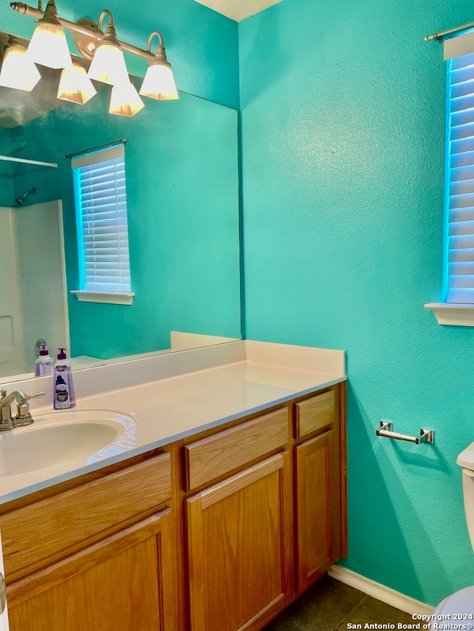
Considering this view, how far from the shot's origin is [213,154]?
2.12 meters

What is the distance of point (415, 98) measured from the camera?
1.61m

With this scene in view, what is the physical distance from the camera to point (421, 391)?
1.67 metres

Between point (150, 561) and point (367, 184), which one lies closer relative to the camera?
point (150, 561)

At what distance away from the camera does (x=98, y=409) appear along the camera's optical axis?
4.85 feet

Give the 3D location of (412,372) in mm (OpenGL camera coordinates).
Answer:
(627, -204, -1691)

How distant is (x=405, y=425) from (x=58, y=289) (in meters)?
1.32

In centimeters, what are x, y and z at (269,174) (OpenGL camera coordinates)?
(14, 62, -207)

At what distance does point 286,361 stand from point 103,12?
1451 mm

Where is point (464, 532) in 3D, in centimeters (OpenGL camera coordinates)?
(77, -73, -160)

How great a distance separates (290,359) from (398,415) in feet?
1.68

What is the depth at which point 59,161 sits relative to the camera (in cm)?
157

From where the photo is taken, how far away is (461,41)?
1.45 metres

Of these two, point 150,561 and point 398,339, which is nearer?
point 150,561

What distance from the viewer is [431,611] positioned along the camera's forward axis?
66.6 inches

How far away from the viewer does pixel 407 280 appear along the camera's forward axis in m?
1.68

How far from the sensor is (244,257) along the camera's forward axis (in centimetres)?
222

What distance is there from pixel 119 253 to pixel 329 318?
865 mm

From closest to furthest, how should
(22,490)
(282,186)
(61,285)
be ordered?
1. (22,490)
2. (61,285)
3. (282,186)

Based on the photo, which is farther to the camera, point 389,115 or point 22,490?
point 389,115

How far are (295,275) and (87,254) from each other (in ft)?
2.80

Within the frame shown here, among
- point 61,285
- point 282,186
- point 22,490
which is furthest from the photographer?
point 282,186

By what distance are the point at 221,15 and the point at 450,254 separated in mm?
1442
